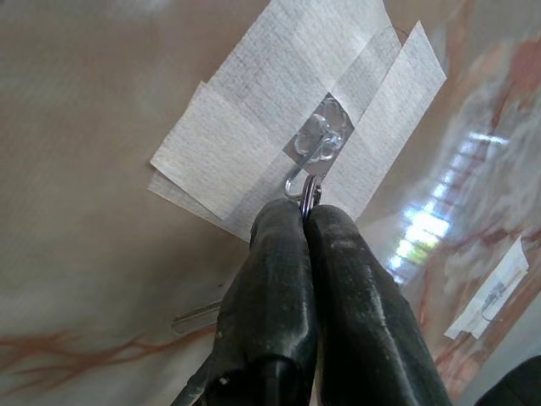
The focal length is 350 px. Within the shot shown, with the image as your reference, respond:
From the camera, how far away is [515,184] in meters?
0.240

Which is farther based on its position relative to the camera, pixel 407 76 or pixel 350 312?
pixel 407 76

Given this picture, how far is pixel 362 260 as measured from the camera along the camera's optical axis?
6.6cm

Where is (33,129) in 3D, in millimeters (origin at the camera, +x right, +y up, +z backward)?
(-51, 16, -74)

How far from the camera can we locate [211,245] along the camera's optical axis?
0.113 meters

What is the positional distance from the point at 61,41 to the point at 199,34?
1.22 inches

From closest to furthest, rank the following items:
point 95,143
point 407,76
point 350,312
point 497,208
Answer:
point 350,312 < point 95,143 < point 407,76 < point 497,208

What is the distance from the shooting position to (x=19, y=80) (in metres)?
0.069

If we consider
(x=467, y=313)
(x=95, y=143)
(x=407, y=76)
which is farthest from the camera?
(x=467, y=313)

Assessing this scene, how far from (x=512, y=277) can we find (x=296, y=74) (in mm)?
349

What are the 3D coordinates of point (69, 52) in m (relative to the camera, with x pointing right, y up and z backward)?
(-0.043, 0.032, -0.072)

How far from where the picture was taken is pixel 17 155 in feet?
0.244

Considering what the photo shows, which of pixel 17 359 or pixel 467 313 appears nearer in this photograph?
pixel 17 359

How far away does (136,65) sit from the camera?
80 millimetres

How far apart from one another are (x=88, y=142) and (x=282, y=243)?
52 millimetres

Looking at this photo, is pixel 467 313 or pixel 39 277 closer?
pixel 39 277

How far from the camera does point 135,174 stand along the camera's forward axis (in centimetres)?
9.0

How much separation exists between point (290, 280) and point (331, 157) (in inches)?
2.97

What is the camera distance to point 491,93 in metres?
0.170

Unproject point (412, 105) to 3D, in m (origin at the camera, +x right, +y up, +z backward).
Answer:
(0.058, 0.040, -0.140)

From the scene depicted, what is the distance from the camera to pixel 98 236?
0.301 ft

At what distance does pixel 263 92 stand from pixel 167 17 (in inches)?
1.31

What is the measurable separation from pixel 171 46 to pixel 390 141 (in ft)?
0.310
